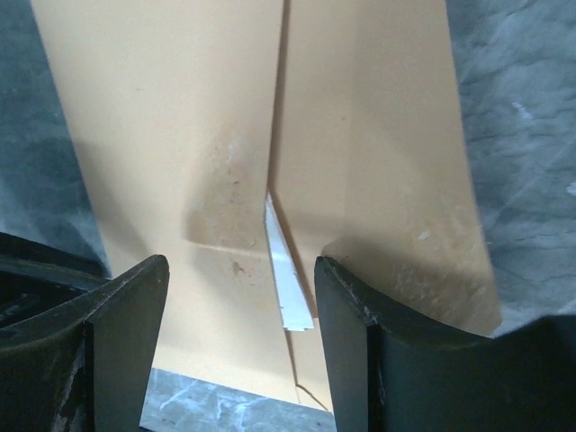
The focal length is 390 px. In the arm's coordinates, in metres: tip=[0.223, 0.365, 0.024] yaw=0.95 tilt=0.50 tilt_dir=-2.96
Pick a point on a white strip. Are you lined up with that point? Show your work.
White strip: pixel (288, 271)
Spot straight below the gripper: (250, 249)
Gap right in the picture ≈ 0.016 m
Gap up in the picture ≈ -0.007 m
Picture right, in the arm's axes = (cos(yaw), sin(yaw)) = (cos(0.95), sin(0.95)) = (0.582, 0.813)
Picture up, in the arm's axes = (-sin(yaw), cos(yaw)) = (-0.813, 0.582)
Move = gap right * picture right + gap up * picture up = 0.016 * (0.582, 0.813) + (-0.007) * (-0.813, 0.582) = (0.015, 0.009) m
Target = tip + move = (0.223, 0.365) + (0.015, 0.009) = (0.238, 0.374) m
Distance to move = sqrt(0.015^2 + 0.009^2) = 0.017 m
Lined up (within 0.02 m)? 0.017 < 0.02, so yes
